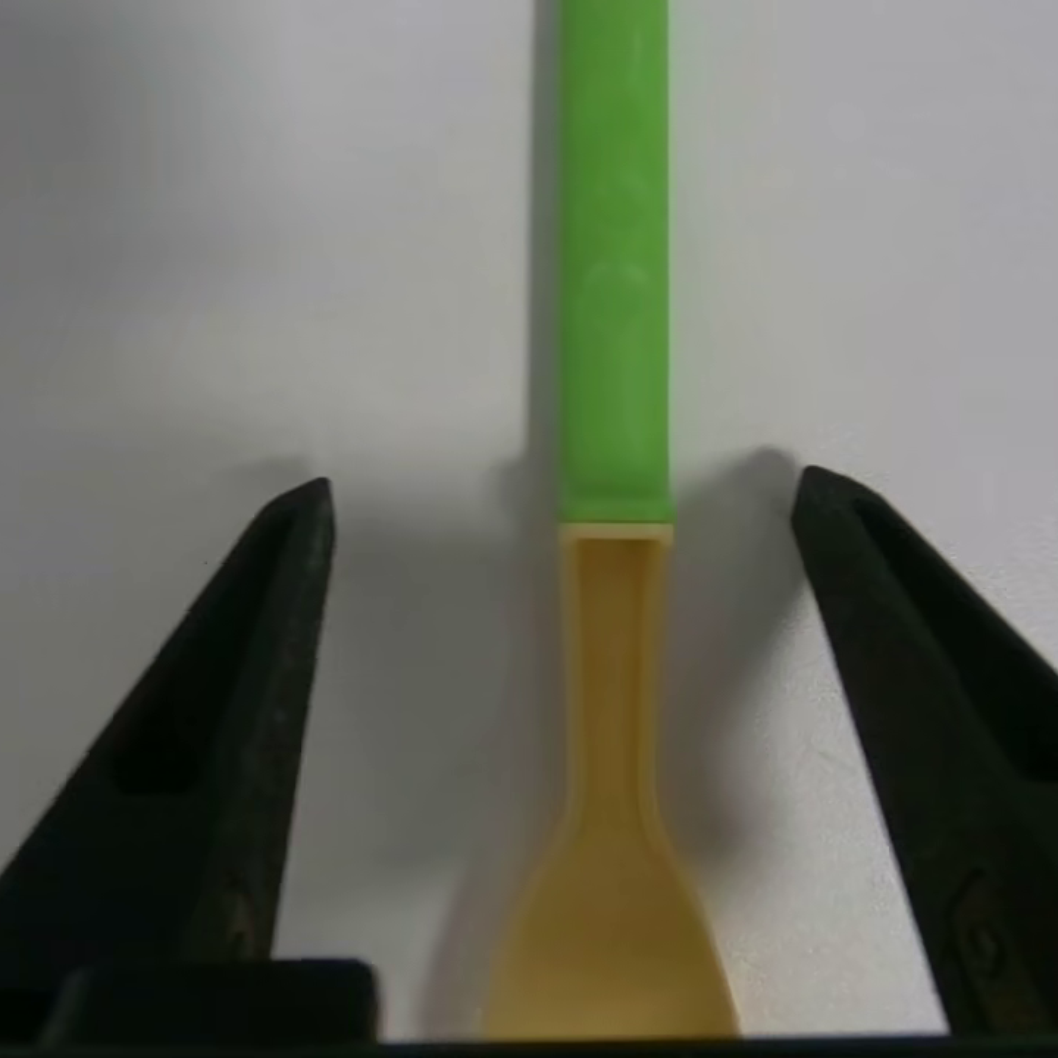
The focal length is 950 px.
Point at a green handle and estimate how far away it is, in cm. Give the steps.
Location: (616, 472)
Endpoints: (560, 261), (667, 261)
Size in pixels = 667 - 560 = 107 px
Real size ≈ 1.3 cm
Depth = focal length * real size / size in pixels = 950 * 1.3 / 107 = 11.5 cm
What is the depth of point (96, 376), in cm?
13.1
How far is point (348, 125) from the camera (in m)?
0.127
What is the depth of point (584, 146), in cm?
11.8
